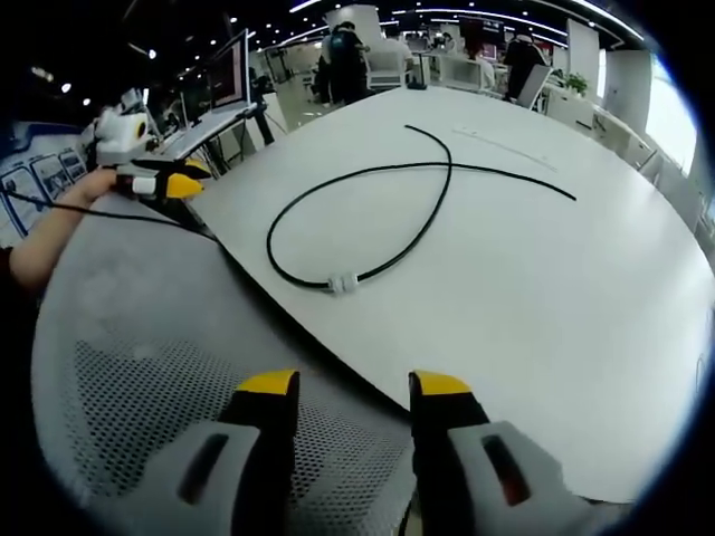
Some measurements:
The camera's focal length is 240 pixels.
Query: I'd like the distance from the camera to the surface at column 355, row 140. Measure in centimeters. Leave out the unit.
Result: 52.2
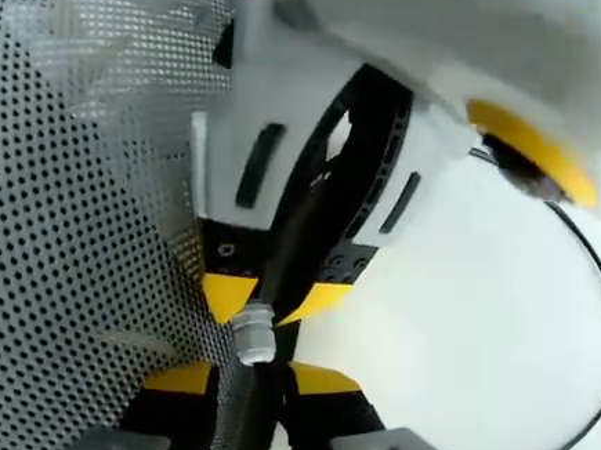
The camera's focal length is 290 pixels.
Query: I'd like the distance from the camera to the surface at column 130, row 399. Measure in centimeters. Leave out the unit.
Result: 6.7
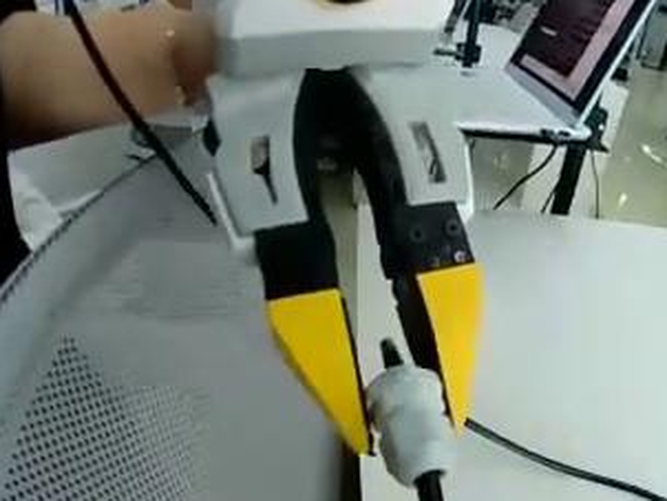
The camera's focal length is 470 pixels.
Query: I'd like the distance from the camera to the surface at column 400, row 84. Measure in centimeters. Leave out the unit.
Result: 16.3
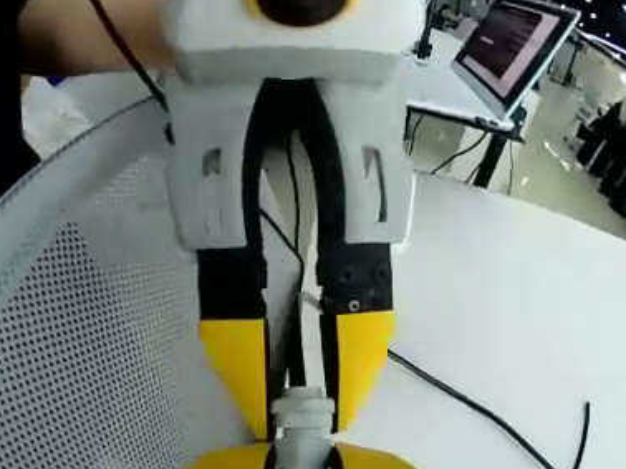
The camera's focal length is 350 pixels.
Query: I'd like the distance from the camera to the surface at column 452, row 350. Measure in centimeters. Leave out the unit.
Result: 34.6
